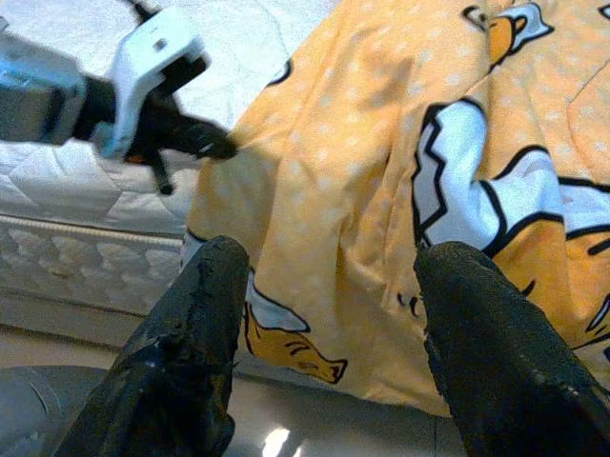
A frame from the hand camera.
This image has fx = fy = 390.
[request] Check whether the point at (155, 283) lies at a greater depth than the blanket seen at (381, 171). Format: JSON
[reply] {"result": true}
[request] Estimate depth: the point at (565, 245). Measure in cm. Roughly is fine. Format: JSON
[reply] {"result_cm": 27}
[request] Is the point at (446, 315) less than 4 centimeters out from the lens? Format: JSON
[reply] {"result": false}
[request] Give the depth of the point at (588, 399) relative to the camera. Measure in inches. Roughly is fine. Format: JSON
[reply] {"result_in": 2}
